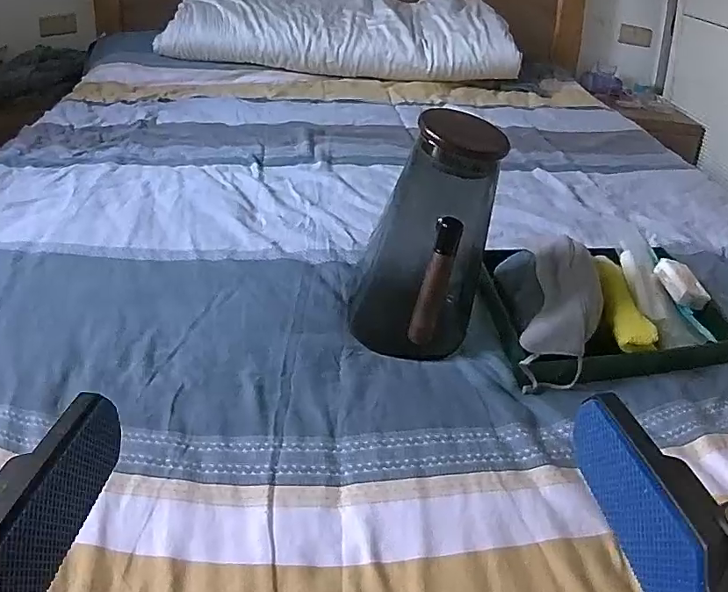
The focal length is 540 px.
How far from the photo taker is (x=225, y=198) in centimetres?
83.8

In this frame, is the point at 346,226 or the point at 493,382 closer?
the point at 493,382

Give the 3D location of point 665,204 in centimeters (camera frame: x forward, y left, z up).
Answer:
(90.5, -57.2, 16.1)

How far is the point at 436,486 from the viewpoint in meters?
0.42

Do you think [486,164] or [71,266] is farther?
[71,266]

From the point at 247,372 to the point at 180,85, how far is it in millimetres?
1191

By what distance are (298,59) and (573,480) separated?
134.2cm

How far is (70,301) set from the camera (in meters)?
0.59

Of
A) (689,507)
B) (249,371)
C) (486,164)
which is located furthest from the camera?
(249,371)

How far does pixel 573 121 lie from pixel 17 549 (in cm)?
146.1

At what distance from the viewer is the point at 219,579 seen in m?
0.35

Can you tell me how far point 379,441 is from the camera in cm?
46.3

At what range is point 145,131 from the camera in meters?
1.10

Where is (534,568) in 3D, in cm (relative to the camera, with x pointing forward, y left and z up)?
(36.2, -13.0, -20.9)

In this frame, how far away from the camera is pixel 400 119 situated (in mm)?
1243

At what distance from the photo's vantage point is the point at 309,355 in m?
0.55

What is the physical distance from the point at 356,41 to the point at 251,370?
118.8cm

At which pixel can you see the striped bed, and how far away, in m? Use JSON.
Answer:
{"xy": [182, 284], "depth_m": 0.637}
